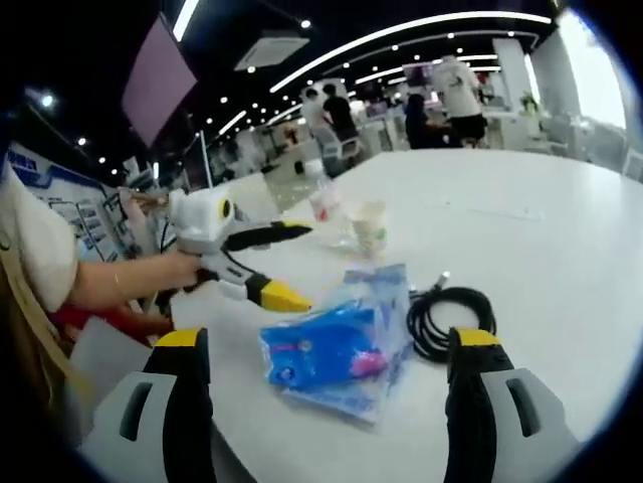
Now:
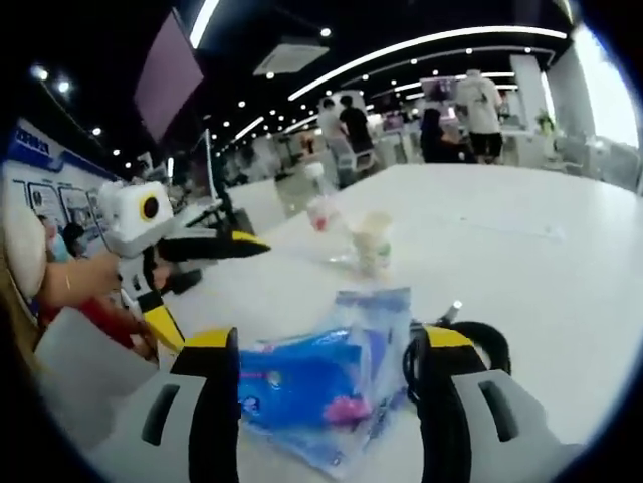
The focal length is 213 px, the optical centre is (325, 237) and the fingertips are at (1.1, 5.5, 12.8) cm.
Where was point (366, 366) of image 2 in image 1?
[379, 325]
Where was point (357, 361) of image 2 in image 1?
[371, 322]
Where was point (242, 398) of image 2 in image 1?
[279, 370]
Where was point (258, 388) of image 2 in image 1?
[291, 358]
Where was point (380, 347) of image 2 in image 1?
[387, 312]
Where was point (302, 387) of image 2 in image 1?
[329, 351]
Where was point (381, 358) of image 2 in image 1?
[389, 320]
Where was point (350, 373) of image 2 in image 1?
[367, 333]
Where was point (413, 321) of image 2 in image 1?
[410, 289]
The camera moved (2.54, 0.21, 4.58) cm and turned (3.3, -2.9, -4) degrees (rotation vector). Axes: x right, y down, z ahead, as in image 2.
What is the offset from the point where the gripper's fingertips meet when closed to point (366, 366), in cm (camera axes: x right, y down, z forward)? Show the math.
In image 1: (379, 325)
Lens distortion: too large to triangulate
Estimated depth ≈ 14.4 cm
Right of the camera ≈ 3.2 cm
Down from the camera ≈ 10.1 cm
Offset = (right, down, depth) − fingertips = (3.2, 10.1, 14.4) − (1.1, 5.5, 12.8) = (2.1, 4.6, 1.6) cm
Between the fingers? no
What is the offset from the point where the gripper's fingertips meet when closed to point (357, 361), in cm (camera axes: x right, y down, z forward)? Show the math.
In image 1: (371, 322)
Lens distortion: large, but it mostly cancels out here
Without the rotation = (371, 322) rotated by (-3.3, 2.9, 4) degrees = (377, 341)
Disparity in x = 377 − 357 = 20 px
Pixels from centre = 377 − 325 = 52 px
Depth = (focal length × move right − pixels from centre × move ahead) / disparity = (213 × 2.54 − 52 × 4.58) / 20 = (541.02 − 238.16) / 20 = 302.86 / 20 = 15.1 cm
Right of the camera ≈ 2.6 cm
Down from the camera ≈ 10.0 cm
Offset = (right, down, depth) − fingertips = (2.6, 10.0, 15.1) − (1.1, 5.5, 12.8) = (1.5, 4.5, 2.3) cm
Between the fingers? no
